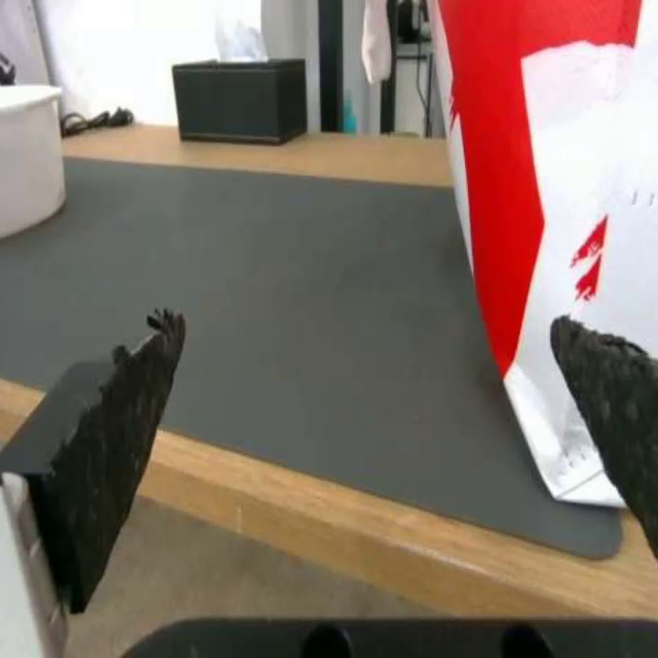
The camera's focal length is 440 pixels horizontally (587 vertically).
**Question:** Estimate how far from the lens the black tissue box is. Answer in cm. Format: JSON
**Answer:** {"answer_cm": 74.7}

